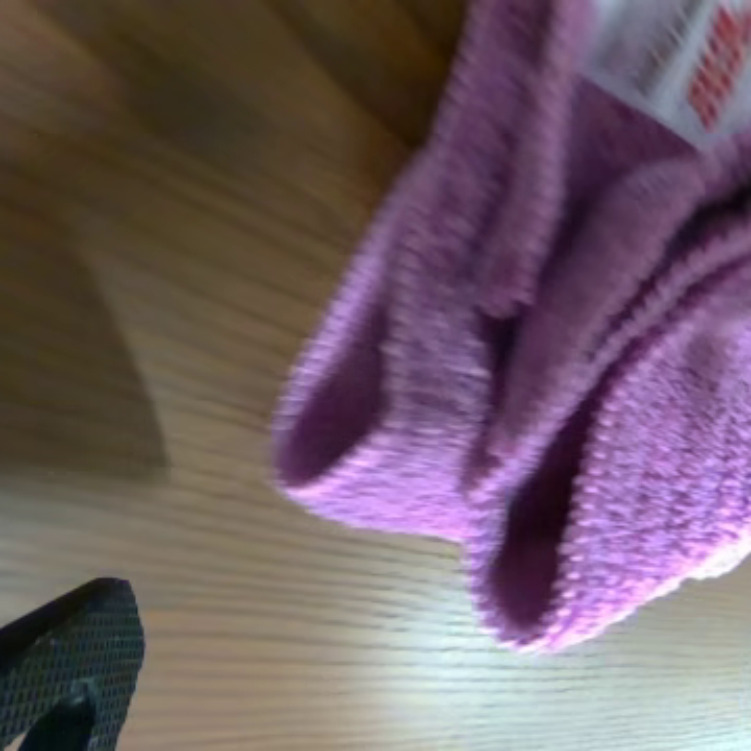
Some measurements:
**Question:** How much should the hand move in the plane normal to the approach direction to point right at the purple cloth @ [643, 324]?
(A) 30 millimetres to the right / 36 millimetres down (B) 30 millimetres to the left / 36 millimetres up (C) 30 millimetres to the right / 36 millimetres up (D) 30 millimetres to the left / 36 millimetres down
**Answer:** (C)

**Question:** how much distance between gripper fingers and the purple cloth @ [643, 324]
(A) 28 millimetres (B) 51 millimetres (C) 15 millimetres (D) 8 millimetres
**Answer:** (B)

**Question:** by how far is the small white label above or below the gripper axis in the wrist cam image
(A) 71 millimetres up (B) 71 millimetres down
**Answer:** (A)

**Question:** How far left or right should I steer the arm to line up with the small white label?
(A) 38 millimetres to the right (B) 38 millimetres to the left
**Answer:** (A)

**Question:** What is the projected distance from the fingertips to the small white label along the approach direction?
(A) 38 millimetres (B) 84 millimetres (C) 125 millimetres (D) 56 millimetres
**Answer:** (A)

